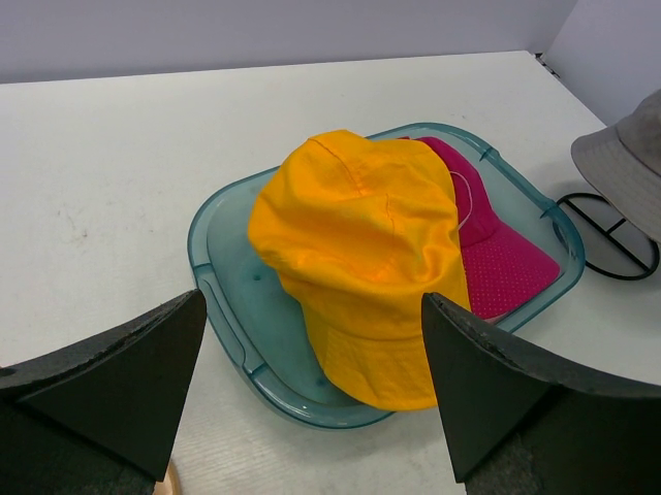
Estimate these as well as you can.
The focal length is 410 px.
A gripper sweeps horizontally across the image from the left edge to the right edge. Which does it pass first, the grey hat at (618, 159) or the yellow-orange cloth hat at (354, 217)? Answer: The yellow-orange cloth hat.
Which of the magenta cloth hat at (508, 270) or the grey hat at (618, 159) survives longer if the picture is cropped upward from its bottom? Answer: The grey hat.
For the longest reach from an image edge to the magenta cloth hat at (508, 270), should the arm enter from the left or right edge? Answer: Left.
Would moving the yellow-orange cloth hat at (354, 217) leftward in the camera view bring it horizontally closer to the grey hat at (618, 159)? Answer: No.
Rotate the picture 90 degrees clockwise: which edge, top or bottom, is the magenta cloth hat at (508, 270) now closer to? Answer: Bottom.
